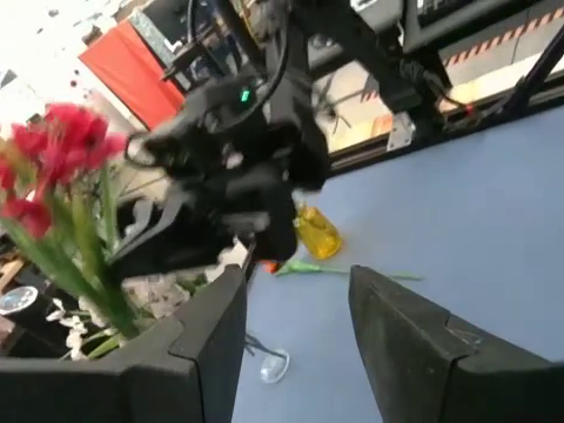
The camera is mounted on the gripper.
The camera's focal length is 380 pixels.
the red flower at pixel [24, 210] left-right relation to gripper: Left.
